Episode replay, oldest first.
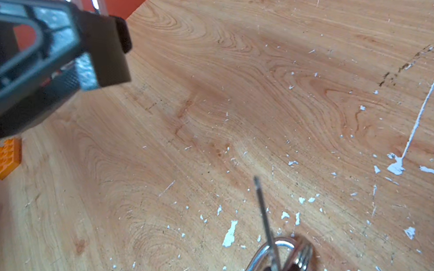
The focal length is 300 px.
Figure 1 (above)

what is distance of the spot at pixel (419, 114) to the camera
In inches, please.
8.1 in
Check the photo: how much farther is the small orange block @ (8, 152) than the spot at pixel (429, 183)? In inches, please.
13.8 in
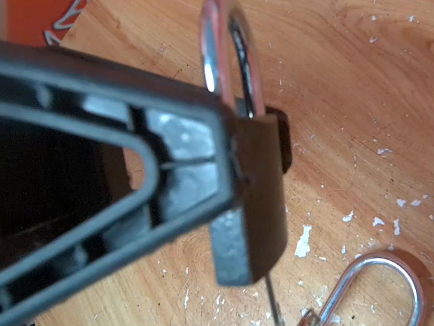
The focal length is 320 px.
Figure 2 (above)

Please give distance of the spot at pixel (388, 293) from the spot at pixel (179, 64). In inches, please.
10.8 in
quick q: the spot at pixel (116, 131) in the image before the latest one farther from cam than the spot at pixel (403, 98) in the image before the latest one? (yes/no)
yes
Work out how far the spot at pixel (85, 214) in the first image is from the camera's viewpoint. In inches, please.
14.6 in
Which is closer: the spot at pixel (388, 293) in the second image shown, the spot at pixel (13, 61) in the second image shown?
the spot at pixel (13, 61) in the second image shown
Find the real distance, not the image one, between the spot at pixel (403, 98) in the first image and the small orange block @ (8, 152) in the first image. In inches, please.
21.8 in
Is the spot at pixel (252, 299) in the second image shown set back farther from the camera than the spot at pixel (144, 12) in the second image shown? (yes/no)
no
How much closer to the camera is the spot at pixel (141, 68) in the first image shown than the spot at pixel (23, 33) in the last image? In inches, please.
3.2 in
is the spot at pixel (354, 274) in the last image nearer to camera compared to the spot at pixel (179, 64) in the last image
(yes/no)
yes
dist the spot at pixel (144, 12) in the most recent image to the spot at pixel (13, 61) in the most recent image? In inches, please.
15.4 in
